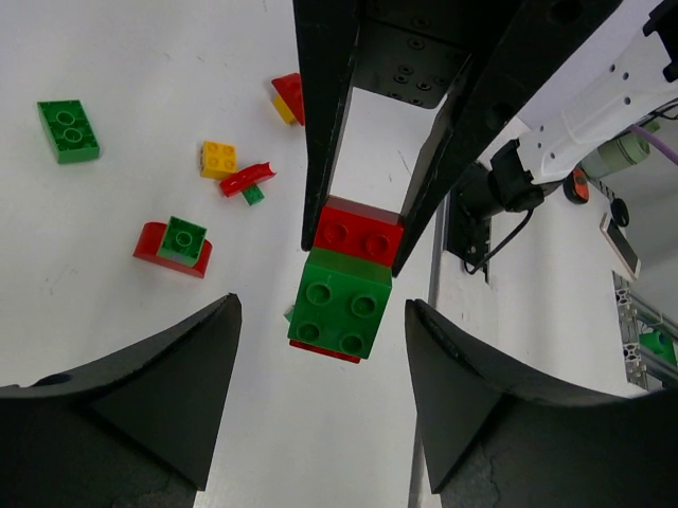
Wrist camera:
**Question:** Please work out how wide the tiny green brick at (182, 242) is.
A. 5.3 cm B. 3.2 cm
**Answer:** B

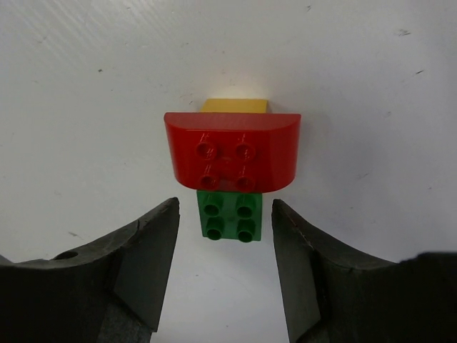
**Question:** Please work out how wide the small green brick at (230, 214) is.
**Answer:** 3.0 cm.

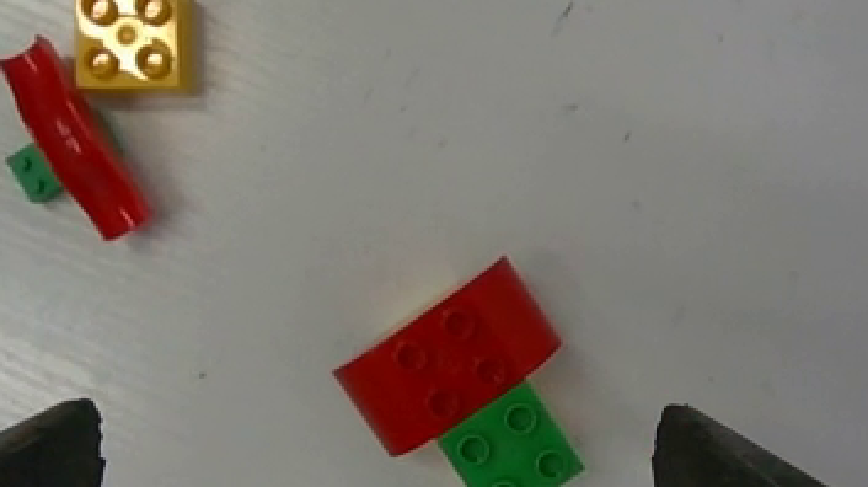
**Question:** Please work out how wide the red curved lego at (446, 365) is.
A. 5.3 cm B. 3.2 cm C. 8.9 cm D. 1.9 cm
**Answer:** B

